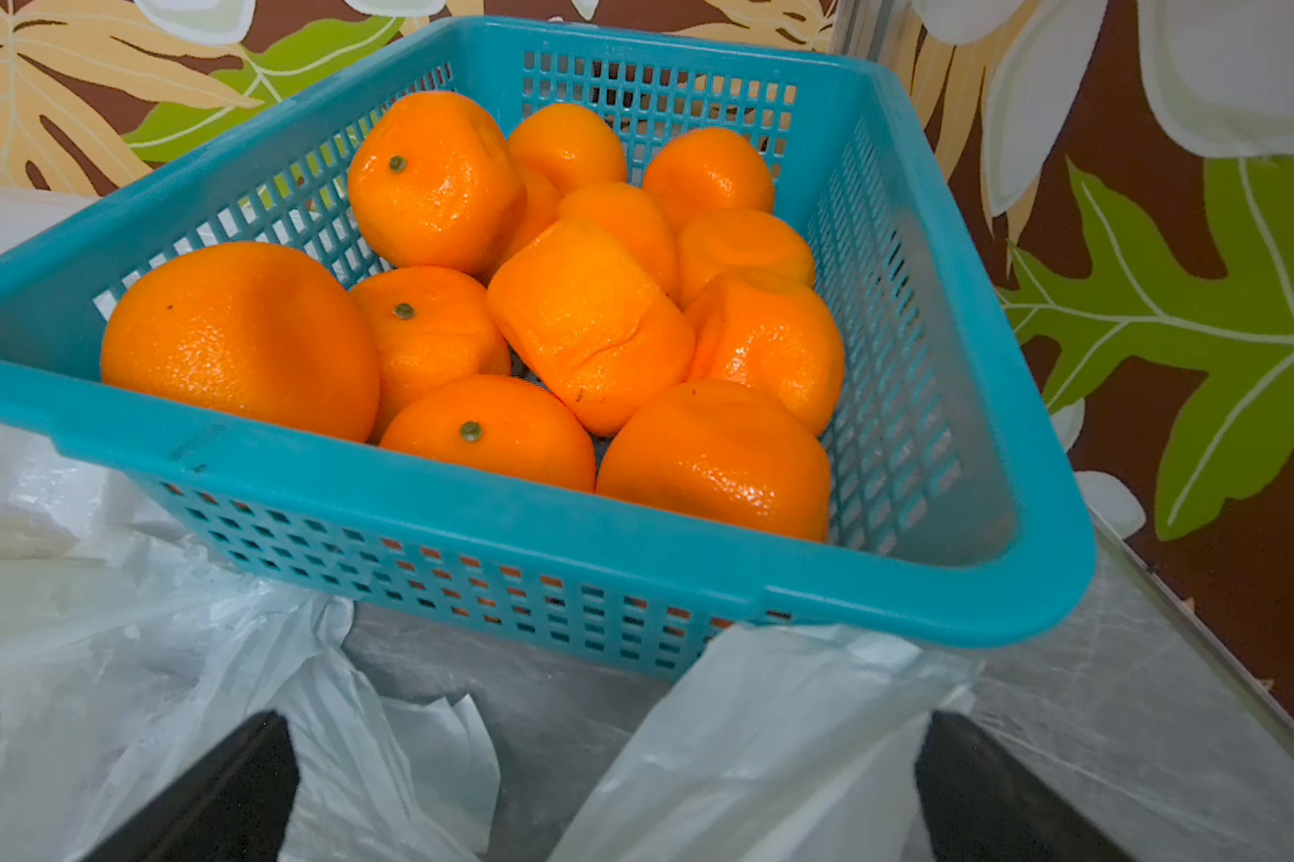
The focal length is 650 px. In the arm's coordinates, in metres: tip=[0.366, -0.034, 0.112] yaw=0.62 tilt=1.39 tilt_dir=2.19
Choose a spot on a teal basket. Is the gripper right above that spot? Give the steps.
Teal basket: at (974, 572)
Spot straight below the gripper: (601, 829)
Gap right in the image ≈ 0.064 m
Gap up in the image ≈ 0.027 m
Image right, in the arm's axes = (cos(yaw), sin(yaw)) = (cos(0.62), sin(0.62)) = (0.814, 0.581)
Image up, in the arm's axes = (-sin(yaw), cos(yaw)) = (-0.581, 0.814)
Move = gap right × image right + gap up × image up = 0.064 × (0.814, 0.581) + 0.027 × (-0.581, 0.814) = (0.036, 0.059) m
Goal = tip + move = (0.366, -0.034) + (0.036, 0.059) = (0.402, 0.025) m
Distance to move = √(0.036² + 0.059²) = 0.069 m
Lined up (within 0.02 m)? 0.069 ≥ 0.02, so no
